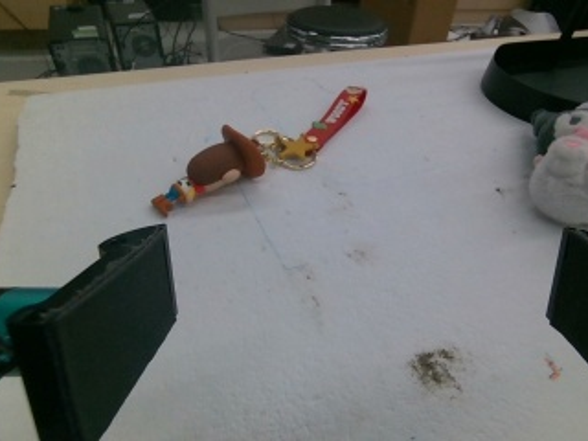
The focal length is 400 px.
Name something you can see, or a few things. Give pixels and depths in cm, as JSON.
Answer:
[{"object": "red strap", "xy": [342, 111], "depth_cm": 33.2}]

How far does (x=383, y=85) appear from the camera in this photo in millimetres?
402

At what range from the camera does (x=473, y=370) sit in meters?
0.173

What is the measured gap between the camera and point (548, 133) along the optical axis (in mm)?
277

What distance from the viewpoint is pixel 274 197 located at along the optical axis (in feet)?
0.851

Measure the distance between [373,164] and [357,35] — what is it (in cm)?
95.5

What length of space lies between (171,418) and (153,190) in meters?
0.147

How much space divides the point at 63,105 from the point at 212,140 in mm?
134

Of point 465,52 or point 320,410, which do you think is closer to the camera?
point 320,410

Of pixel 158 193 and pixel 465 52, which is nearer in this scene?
pixel 158 193

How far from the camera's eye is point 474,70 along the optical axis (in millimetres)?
448

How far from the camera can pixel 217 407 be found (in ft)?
0.526

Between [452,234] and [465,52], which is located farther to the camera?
[465,52]

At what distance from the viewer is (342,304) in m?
0.199

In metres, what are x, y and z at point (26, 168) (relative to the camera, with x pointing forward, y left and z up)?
(0.272, 0.174, 0.034)

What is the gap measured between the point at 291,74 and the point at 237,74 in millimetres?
54

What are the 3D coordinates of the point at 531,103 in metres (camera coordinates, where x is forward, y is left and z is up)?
(0.346, -0.216, 0.106)

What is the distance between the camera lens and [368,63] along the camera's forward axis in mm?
446
